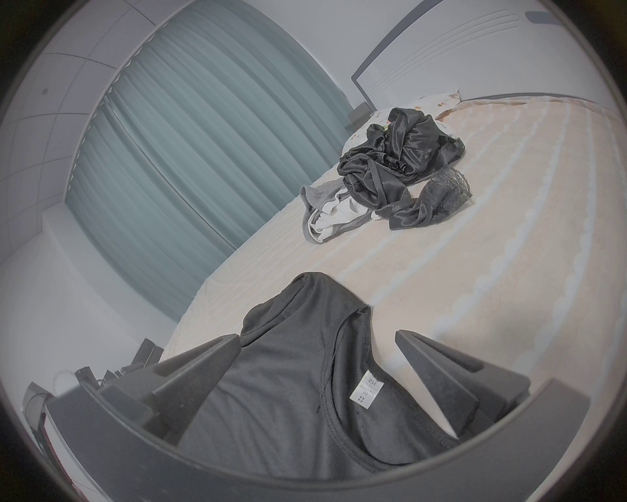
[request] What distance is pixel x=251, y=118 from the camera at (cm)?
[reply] about 113.6 cm
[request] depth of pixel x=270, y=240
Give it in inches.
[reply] about 28.9 in
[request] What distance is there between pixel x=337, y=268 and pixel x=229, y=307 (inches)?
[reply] about 15.8 in
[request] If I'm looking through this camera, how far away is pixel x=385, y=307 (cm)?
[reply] about 17.9 cm
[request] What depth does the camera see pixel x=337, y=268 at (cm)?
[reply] about 29.0 cm
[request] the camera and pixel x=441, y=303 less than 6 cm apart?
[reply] no
